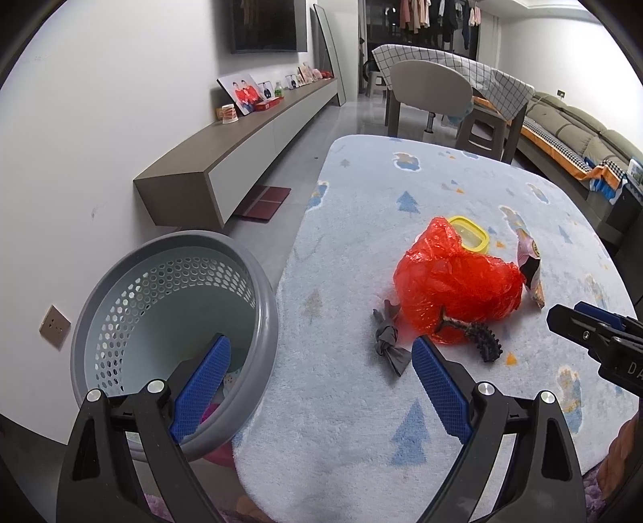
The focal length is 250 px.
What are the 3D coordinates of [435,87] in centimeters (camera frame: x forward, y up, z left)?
(71.5, 73.4, -45.7)

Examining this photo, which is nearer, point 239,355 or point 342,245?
point 342,245

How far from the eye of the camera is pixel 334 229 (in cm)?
29.8

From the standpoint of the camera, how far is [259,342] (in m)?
0.18

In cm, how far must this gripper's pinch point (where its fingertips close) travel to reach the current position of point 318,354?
7.4

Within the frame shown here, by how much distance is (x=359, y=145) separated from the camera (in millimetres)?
485

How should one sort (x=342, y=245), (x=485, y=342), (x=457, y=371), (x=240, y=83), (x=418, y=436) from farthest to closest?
(x=240, y=83) → (x=342, y=245) → (x=485, y=342) → (x=418, y=436) → (x=457, y=371)

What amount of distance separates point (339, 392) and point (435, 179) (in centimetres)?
38.6

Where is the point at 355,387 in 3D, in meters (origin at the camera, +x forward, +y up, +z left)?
(0.176, -0.092, -0.026)

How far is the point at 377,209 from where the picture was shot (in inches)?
12.77

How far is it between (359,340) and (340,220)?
0.16 metres

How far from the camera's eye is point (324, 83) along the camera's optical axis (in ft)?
5.89

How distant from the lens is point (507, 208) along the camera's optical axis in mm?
343

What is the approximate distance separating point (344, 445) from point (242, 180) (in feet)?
2.69

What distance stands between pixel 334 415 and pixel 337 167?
38.0 centimetres

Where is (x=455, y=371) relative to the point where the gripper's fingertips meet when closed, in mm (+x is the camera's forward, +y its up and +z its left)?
(-53, -4, -51)

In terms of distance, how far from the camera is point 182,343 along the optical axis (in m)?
0.36

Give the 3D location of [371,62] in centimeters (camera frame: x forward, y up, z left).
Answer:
(308.9, 358.0, -85.5)

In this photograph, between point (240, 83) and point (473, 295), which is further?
point (240, 83)

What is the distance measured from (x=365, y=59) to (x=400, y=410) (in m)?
4.75

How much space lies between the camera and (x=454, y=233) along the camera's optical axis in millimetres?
202

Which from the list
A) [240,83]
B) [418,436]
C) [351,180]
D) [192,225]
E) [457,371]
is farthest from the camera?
[240,83]

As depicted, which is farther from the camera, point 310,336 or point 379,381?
point 310,336

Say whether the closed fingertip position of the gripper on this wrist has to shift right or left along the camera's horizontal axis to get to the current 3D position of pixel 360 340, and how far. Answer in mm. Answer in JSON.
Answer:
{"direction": "right", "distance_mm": 33}

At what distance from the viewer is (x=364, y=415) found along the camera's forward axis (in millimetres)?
160

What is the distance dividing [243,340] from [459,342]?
0.33 meters

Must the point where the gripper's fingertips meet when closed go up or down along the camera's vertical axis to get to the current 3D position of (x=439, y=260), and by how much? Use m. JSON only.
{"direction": "up", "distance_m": 0.042}
